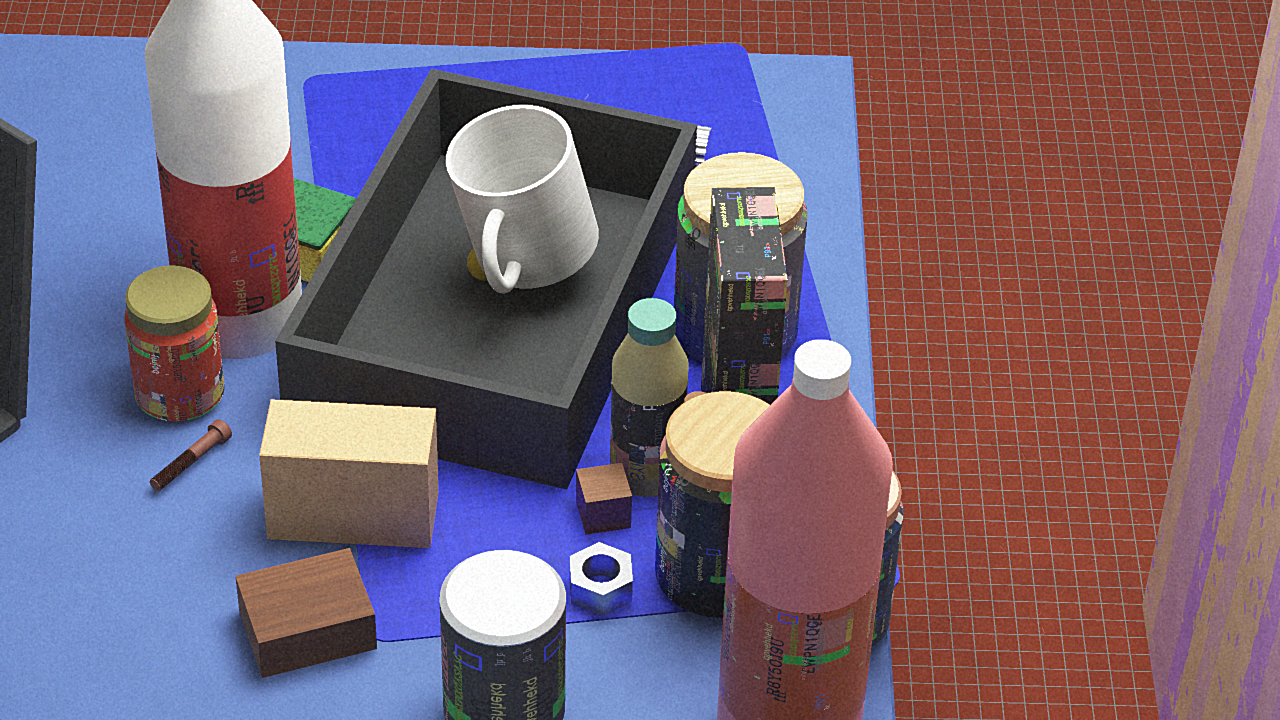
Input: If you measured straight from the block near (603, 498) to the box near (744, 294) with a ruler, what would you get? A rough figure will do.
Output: About 17 cm apart.
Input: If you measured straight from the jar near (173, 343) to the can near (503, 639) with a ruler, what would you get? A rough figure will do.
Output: About 36 cm apart.
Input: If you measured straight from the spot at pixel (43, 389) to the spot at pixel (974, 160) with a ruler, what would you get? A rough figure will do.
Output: About 144 cm apart.
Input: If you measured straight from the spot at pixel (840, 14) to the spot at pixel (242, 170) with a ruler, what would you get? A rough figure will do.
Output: About 157 cm apart.
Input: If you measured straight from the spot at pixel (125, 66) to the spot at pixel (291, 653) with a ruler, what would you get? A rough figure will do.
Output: About 62 cm apart.
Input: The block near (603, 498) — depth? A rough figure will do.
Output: The camera is 187 cm from the block near (603, 498).
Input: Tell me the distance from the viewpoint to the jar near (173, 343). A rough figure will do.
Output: I'd estimate 190 cm.
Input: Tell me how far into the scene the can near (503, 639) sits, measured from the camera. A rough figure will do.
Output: Depth: 169 cm.
